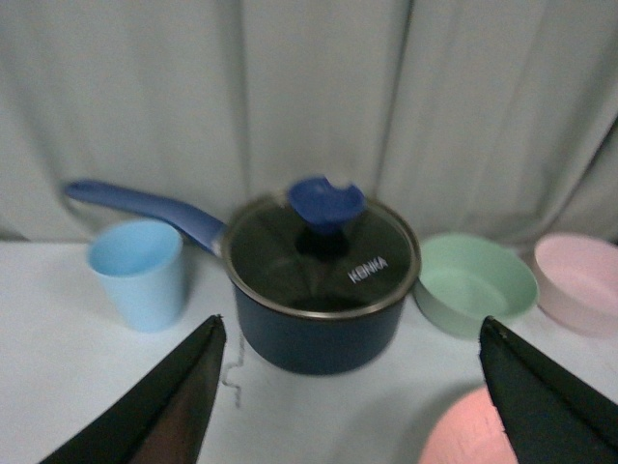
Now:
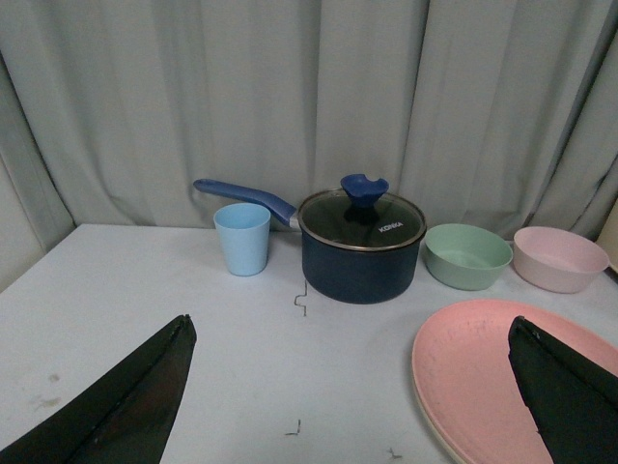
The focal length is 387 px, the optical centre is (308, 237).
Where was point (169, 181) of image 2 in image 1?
[25, 183]
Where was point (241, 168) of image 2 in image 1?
[136, 164]
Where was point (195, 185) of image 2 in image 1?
[68, 191]
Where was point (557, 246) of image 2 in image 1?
[585, 261]
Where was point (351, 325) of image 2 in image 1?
[309, 422]
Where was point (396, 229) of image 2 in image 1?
[376, 274]
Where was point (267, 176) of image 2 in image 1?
[179, 175]
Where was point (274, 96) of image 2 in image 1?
[171, 47]
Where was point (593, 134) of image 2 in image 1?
out of view
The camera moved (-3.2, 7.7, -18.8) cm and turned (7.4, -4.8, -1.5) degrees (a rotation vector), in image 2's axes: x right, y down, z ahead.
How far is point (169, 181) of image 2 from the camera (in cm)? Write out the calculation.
In image 1: (25, 183)
Lens distortion: small
Without the rotation = (25, 183) rotated by (-7.4, 4.8, 1.5) degrees = (75, 228)
Parallax in x = 75 - 169 = -94 px
Pixels from centre = 75 - 308 = -233 px
Depth = (focal length * move right - pixels from centre * move ahead) / parallax = (387 * (-3.2) - (-233) * (-18.8)) / (-94) = (-1238.4 - 4380.4) / (-94) = -5618.8 / (-94) = 59.8 cm
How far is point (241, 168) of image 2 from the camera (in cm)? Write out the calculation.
In image 1: (136, 164)
Lens distortion: small
Without the rotation = (136, 164) rotated by (-7.4, 4.8, 1.5) degrees = (177, 213)
Parallax in x = 177 - 241 = -64 px
Pixels from centre = 177 - 308 = -131 px
Depth = (focal length * move right - pixels from centre * move ahead) / parallax = (387 * (-3.2) - (-131) * (-18.8)) / (-64) = (-1238.4 - 2462.8) / (-64) = -3701.2 / (-64) = 57.8 cm
